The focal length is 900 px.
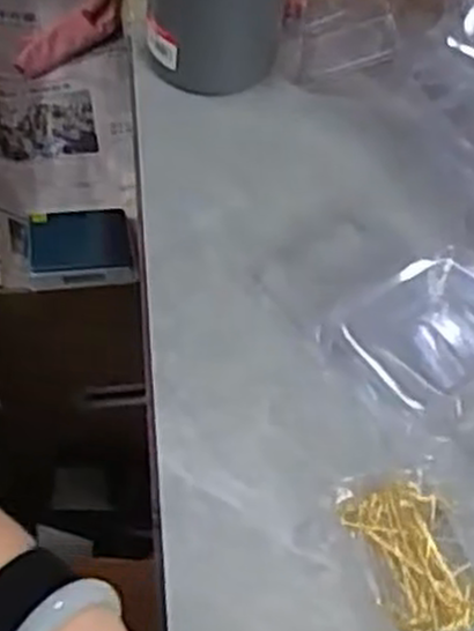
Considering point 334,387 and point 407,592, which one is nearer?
point 407,592

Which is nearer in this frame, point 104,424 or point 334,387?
point 334,387

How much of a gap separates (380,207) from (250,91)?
0.12m

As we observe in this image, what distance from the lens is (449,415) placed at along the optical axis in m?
0.45

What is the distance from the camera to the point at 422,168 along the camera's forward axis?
53.5 cm

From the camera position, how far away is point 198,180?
0.54 metres

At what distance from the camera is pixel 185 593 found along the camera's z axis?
0.39 meters

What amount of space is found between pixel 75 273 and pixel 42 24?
1.437 ft

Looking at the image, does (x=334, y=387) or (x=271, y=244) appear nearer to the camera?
(x=334, y=387)

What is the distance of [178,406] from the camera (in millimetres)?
440

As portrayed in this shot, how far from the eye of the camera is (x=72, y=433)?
1.15 metres

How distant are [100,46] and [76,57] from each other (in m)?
0.03

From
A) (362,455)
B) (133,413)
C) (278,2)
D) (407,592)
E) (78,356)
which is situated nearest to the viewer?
(407,592)

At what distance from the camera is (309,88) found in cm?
58.0

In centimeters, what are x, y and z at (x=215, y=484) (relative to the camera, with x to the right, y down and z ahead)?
(-1.0, 7.9, 41.7)

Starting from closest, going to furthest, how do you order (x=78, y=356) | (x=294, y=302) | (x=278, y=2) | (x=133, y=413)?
(x=294, y=302) < (x=278, y=2) < (x=78, y=356) < (x=133, y=413)

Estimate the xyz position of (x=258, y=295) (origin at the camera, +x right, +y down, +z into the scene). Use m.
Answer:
(0.011, -0.011, 0.487)

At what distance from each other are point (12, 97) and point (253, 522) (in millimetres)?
815

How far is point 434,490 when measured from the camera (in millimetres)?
423

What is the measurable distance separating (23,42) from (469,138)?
0.77 m

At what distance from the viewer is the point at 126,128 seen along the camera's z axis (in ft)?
3.52

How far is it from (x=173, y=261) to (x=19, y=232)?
19.88 inches

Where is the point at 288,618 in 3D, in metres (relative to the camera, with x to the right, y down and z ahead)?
(0.022, 0.131, 0.388)
